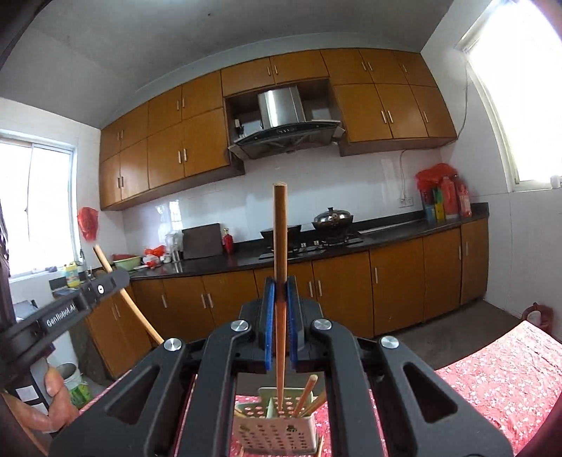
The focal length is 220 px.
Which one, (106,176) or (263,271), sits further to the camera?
(106,176)

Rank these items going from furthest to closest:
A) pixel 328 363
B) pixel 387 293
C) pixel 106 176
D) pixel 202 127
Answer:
pixel 106 176
pixel 202 127
pixel 387 293
pixel 328 363

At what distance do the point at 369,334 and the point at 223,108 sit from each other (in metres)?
2.119

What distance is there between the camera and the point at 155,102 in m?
1.646

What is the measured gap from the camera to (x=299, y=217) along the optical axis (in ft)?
6.342

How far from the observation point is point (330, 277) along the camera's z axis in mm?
1354

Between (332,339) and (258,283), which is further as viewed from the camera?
(258,283)

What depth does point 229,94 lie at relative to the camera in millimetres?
1567

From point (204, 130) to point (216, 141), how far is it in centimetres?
16.4

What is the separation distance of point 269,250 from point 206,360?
163.8 cm

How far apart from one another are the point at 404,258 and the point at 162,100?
98.44 inches

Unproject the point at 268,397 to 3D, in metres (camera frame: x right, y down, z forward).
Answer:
(-0.018, 0.266, 0.267)

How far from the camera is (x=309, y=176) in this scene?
1.908m

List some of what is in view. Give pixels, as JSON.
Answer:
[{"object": "bucket", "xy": [72, 380]}, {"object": "pale green perforated holder", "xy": [278, 429]}]

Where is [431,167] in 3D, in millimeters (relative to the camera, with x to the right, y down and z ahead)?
(1531, -620, 1744)

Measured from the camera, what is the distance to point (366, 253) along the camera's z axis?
132.0cm

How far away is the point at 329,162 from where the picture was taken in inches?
74.10

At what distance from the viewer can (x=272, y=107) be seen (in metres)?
1.594
